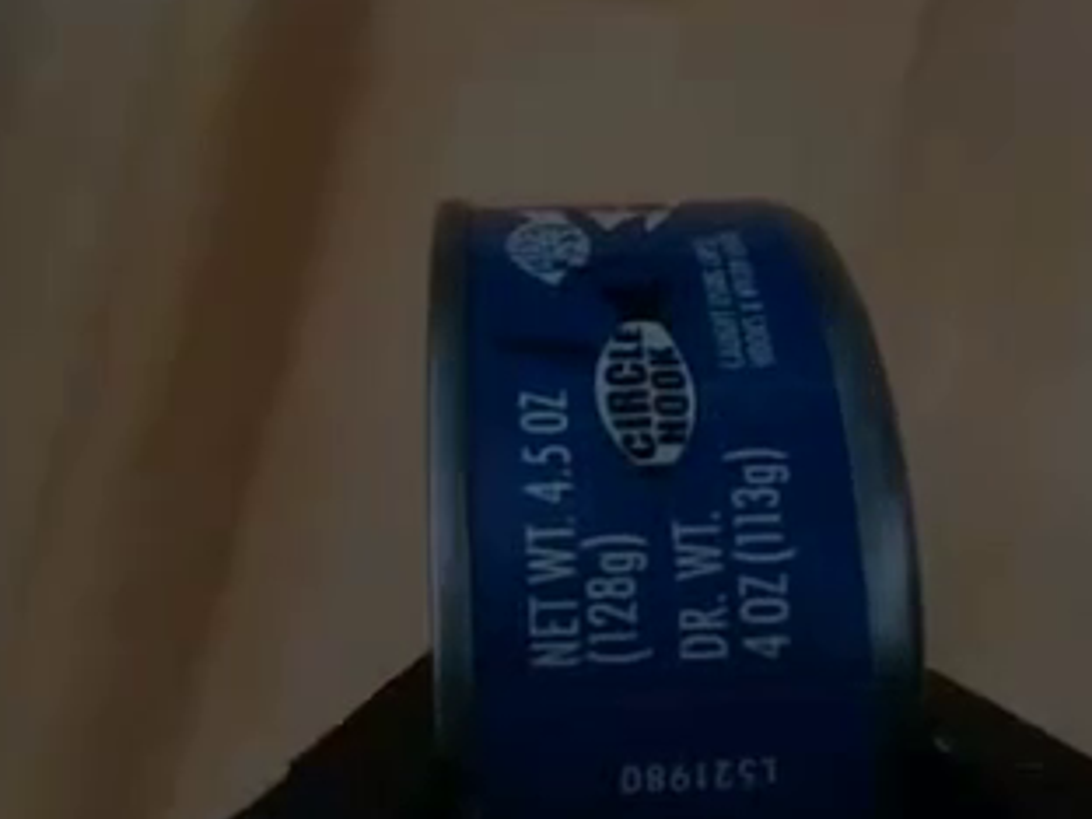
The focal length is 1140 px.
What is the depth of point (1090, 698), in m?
0.203
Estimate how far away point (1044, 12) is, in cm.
20.9
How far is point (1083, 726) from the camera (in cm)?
20.3
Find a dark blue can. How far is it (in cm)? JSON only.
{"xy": [666, 614], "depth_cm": 7.7}
